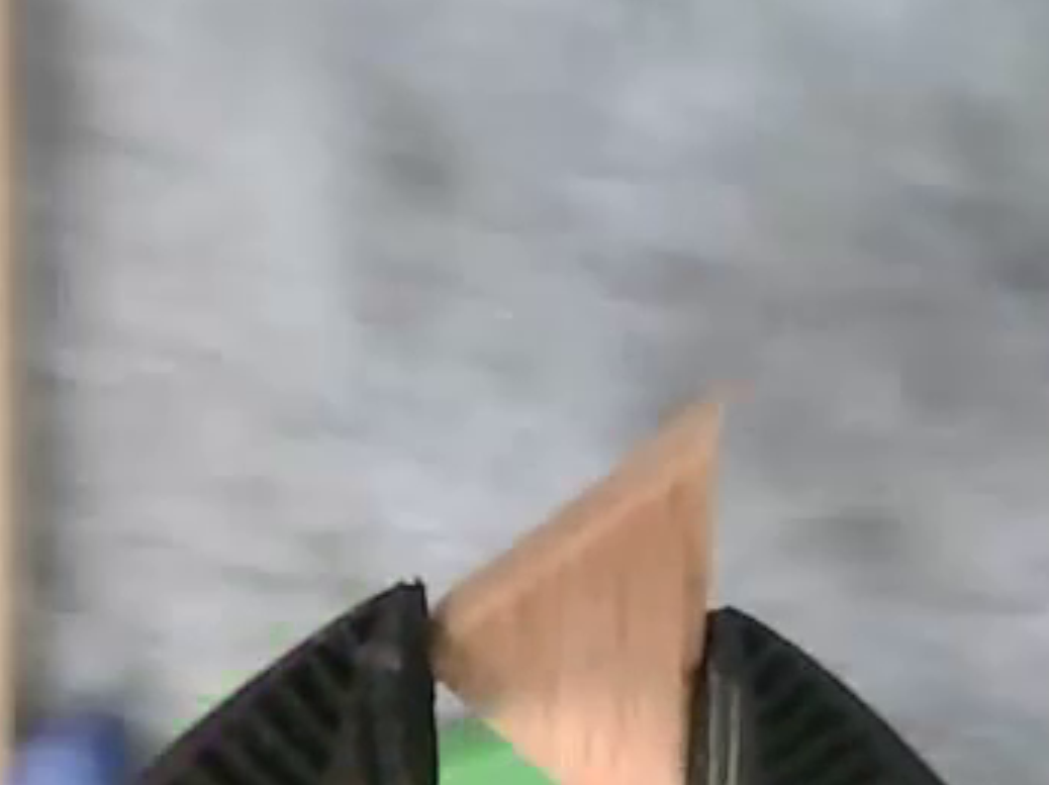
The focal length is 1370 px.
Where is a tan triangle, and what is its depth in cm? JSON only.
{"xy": [532, 641], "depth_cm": 11.5}
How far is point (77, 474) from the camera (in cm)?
15.5
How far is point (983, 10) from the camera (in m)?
0.12
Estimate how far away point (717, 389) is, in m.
0.14
